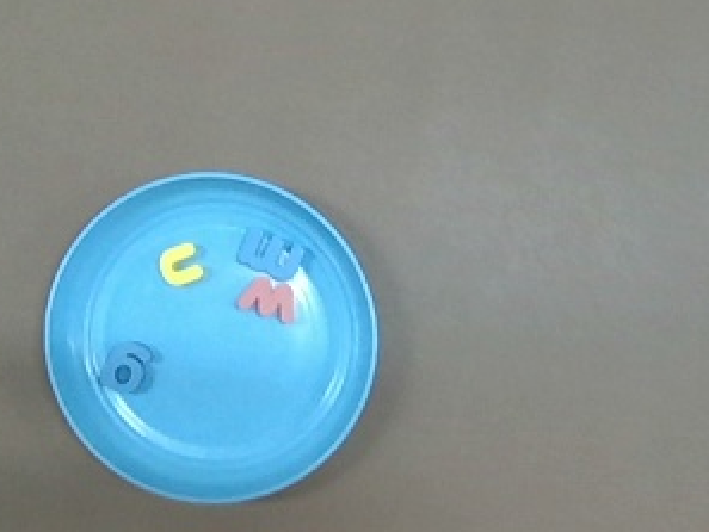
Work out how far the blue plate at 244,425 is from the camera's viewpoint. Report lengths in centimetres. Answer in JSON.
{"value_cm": 57.3}
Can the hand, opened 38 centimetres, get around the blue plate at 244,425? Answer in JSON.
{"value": true}
